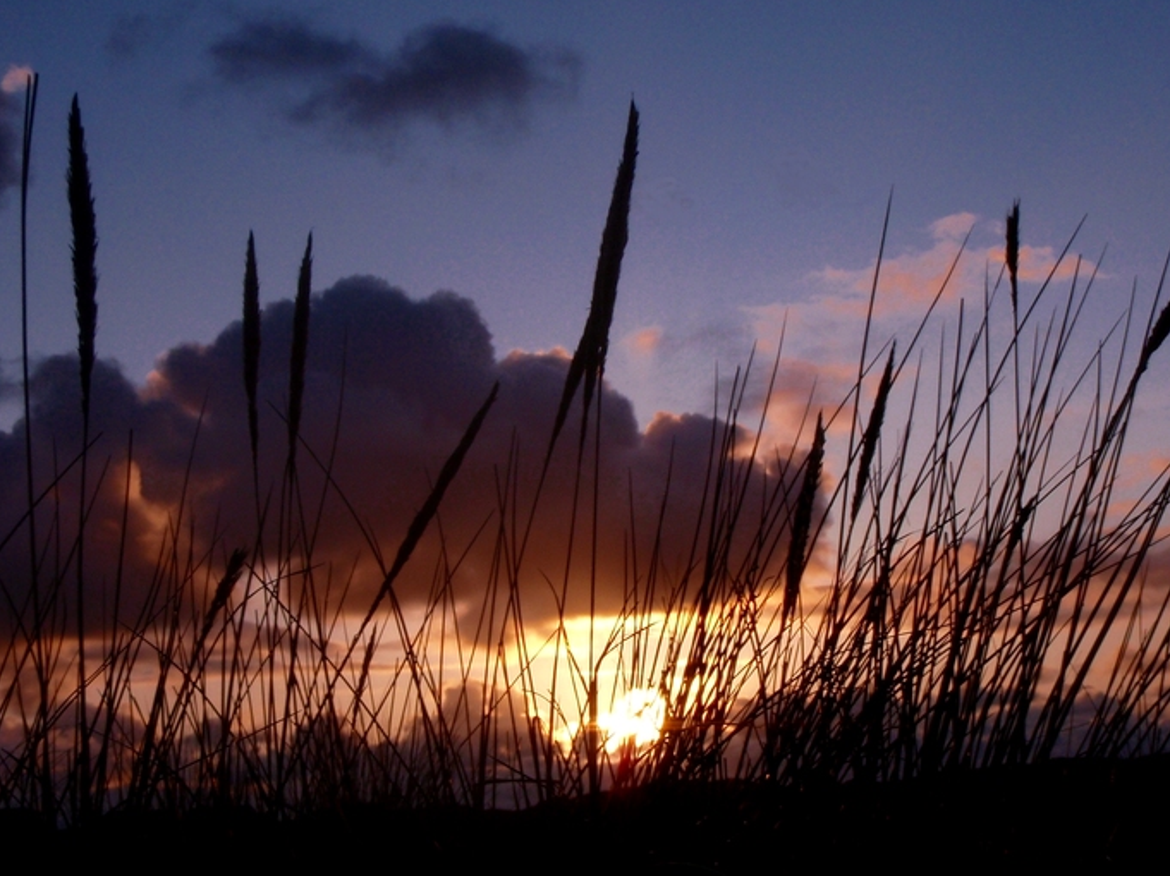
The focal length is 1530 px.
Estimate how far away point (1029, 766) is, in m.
1.013
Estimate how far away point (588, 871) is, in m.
0.903
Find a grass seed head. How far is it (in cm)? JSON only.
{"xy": [81, 248], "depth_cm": 94.7}
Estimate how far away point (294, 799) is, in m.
1.151
